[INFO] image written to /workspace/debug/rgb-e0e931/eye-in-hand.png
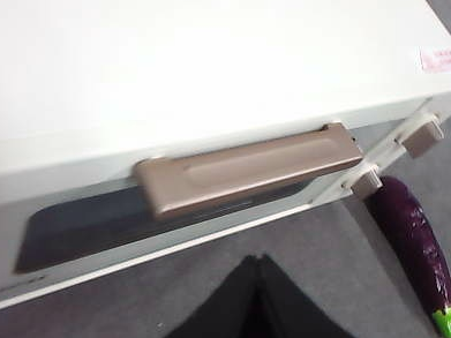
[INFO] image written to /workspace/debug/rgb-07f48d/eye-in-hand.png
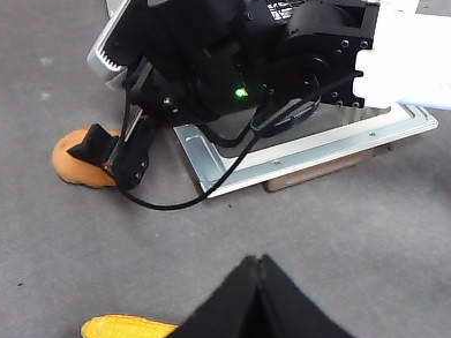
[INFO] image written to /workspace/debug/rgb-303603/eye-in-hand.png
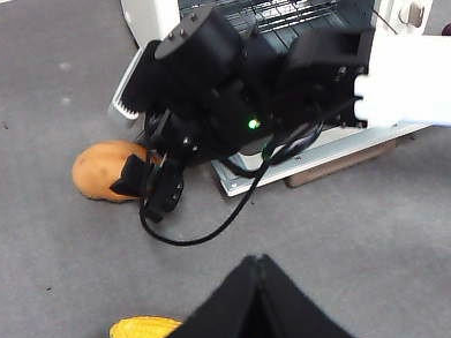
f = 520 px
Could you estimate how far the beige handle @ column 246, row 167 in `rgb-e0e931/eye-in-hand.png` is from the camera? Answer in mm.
~258 millimeters

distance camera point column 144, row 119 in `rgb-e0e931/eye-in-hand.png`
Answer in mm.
~242 millimeters

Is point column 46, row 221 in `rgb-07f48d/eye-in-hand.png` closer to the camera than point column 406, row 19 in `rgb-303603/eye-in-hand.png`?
Yep

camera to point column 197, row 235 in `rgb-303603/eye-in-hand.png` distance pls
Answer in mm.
~546 millimeters

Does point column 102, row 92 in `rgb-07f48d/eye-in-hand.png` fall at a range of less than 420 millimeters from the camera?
Nope

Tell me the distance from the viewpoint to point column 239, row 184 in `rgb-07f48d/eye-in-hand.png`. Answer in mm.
~530 millimeters

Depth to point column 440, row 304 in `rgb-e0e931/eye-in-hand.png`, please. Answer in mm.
~489 millimeters

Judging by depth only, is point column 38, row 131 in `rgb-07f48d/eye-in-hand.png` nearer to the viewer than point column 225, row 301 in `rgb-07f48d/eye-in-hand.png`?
Nope

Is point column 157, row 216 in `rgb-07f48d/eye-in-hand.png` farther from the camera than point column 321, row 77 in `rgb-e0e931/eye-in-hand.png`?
Yep

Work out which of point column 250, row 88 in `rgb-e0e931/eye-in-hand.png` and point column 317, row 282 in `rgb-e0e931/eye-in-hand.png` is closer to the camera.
Point column 250, row 88 in `rgb-e0e931/eye-in-hand.png`

